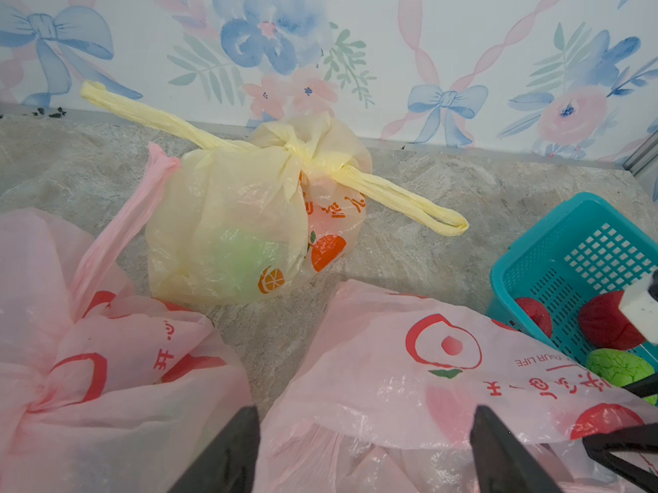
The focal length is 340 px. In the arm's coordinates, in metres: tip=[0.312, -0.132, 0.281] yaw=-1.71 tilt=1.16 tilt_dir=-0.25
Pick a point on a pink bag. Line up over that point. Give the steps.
Pink bag: pixel (67, 388)
Going straight down, the gripper lands at: (296, 484)
Gap right in the picture ≈ -0.139 m
Gap up in the picture ≈ 0.031 m
Picture right, in the arm's axes = (cos(yaw), sin(yaw)) = (cos(-1.71), sin(-1.71)) = (-0.139, -0.990)
Picture up, in the arm's axes = (-sin(yaw), cos(yaw)) = (0.990, -0.139)
Move = gap right × picture right + gap up × picture up = -0.139 × (-0.139, -0.990) + 0.031 × (0.990, -0.139) = (0.050, 0.133) m
Target = tip + move = (0.312, -0.132) + (0.050, 0.133) = (0.362, 0.001) m
Length of the move = √(0.050² + 0.133²) = 0.142 m
Lined up before the move (within 0.02 m)? 0.142 ≥ 0.02, so no
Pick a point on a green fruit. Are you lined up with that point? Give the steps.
Green fruit: pixel (620, 367)
Going straight down, the gripper lands at: (296, 484)
Gap right in the picture ≈ 0.343 m
Gap up in the picture ≈ 0.102 m
Picture right, in the arm's axes = (cos(yaw), sin(yaw)) = (cos(-1.71), sin(-1.71)) = (-0.139, -0.990)
Picture up, in the arm's axes = (-sin(yaw), cos(yaw)) = (0.990, -0.139)
Move = gap right × picture right + gap up × picture up = 0.343 × (-0.139, -0.990) + 0.102 × (0.990, -0.139) = (0.053, -0.354) m
Target = tip + move = (0.312, -0.132) + (0.053, -0.354) = (0.365, -0.486) m
Length of the move = √(0.053² + (-0.354)²) = 0.358 m
Lined up (within 0.02 m)? 0.358 ≥ 0.02, so no
